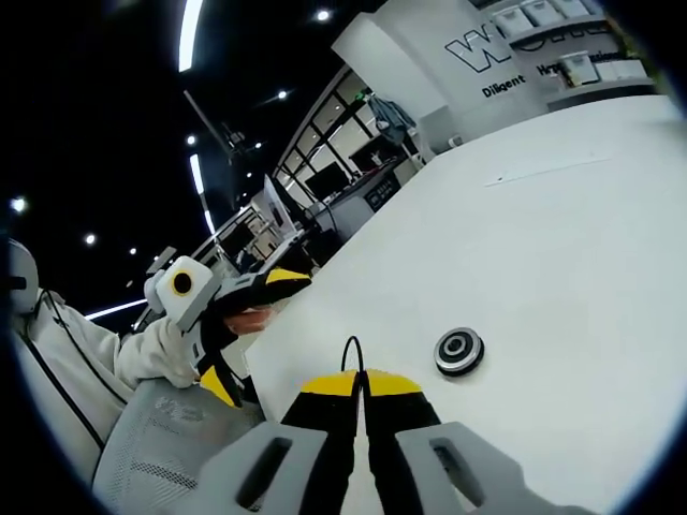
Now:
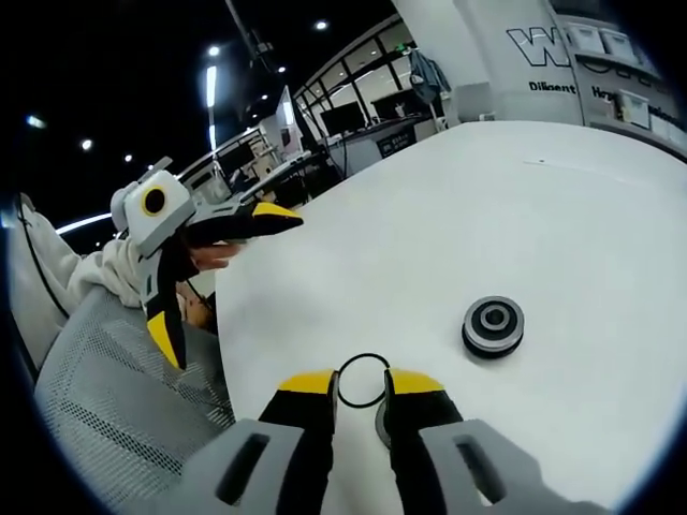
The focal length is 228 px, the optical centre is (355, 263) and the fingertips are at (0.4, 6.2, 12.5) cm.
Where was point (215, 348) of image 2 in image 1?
[259, 411]
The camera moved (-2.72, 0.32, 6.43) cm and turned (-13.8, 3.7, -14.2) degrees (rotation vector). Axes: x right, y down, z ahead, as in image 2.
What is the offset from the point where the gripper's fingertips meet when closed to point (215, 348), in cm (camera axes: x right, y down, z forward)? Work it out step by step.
Same point in image 1: (259, 411)
Lens distortion: too large to triangulate
Depth ≈ 24.9 cm
Right of the camera ≈ -18.9 cm
Down from the camera ≈ 11.4 cm
Offset = (right, down, depth) - fingertips = (-18.9, 11.4, 24.9) - (0.4, 6.2, 12.5) = (-19.3, 5.2, 12.4) cm
Between the fingers? no
